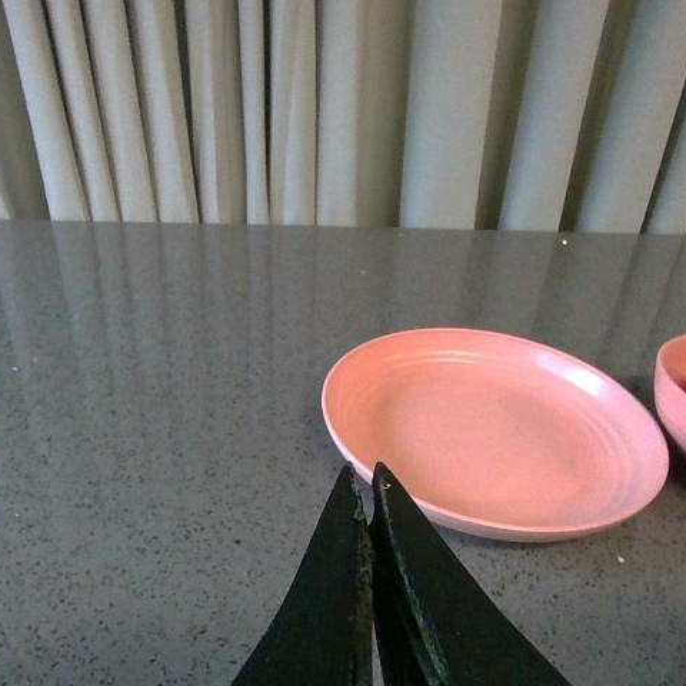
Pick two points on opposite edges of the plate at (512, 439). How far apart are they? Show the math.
Real size ≈ 18.7 cm
Edges: (322, 397), (667, 474)
Size in the image = √((667 - 322)² + (474 - 397)²) = 353 px
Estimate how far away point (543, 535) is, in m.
0.257
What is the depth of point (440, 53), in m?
0.627
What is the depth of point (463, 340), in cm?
42.4
